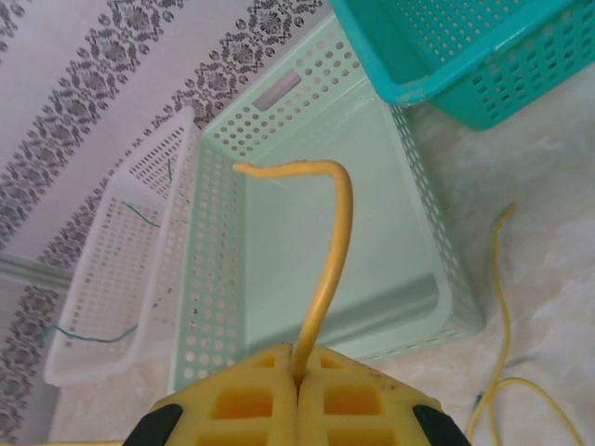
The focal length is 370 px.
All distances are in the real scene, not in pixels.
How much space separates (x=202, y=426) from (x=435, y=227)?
192 millimetres

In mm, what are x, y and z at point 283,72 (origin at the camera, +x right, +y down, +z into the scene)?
(-17, -176, 415)

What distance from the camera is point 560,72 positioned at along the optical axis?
24.9 cm

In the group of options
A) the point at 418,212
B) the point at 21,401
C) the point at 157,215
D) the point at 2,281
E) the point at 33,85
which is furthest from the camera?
the point at 2,281

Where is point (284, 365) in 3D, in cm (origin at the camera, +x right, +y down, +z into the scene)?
(-0.3, 3.0, 7.9)

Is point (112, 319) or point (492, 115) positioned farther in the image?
point (112, 319)

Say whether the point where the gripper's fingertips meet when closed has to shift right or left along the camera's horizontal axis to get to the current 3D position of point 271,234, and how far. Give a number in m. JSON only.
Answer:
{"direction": "left", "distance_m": 0.032}

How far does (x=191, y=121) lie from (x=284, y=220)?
182mm

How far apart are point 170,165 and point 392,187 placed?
15.40 inches

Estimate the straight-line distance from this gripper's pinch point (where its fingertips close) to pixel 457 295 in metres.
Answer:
0.15

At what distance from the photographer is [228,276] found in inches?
16.13

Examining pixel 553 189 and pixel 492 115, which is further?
pixel 492 115

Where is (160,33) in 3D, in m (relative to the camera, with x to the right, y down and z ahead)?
(-0.189, -0.266, 0.498)

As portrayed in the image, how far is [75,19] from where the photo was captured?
0.47 meters

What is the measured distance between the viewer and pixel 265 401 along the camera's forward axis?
7.1cm

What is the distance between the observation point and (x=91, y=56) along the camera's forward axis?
1.664 ft

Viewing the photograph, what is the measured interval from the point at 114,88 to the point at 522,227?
56.3cm

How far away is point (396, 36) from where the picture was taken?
0.36 m

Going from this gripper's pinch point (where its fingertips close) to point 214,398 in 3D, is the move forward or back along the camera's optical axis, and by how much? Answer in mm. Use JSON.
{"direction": "back", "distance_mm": 26}

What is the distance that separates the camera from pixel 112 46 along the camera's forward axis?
502 mm

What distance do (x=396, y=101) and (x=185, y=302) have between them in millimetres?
262

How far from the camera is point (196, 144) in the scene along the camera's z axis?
0.47m

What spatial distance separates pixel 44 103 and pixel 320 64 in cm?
43.3

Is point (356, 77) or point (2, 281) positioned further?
point (2, 281)

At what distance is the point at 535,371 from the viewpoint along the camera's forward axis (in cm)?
21.2

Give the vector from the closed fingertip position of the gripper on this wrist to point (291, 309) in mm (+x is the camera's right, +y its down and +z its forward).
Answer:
(-7, 47, 268)

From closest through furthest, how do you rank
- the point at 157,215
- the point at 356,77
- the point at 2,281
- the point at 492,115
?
the point at 492,115 < the point at 356,77 < the point at 157,215 < the point at 2,281
